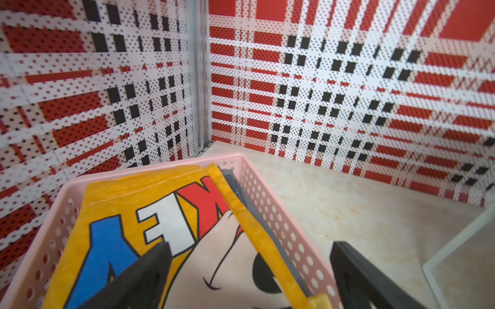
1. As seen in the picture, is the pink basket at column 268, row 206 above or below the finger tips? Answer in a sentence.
In the picture, the pink basket at column 268, row 206 is above the finger tips.
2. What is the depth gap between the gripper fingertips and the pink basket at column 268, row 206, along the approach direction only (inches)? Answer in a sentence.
Measured along the approach axis, the fingertips are short of the pink basket at column 268, row 206 by 5 in.
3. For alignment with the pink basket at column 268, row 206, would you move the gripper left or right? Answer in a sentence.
To line up with the pink basket at column 268, row 206, the gripper must shift right.
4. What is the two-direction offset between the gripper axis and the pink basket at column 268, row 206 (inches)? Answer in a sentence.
Aligning the claw with the pink basket at column 268, row 206 in the gripper's own frame takes 1 in to the right and 4 in down.
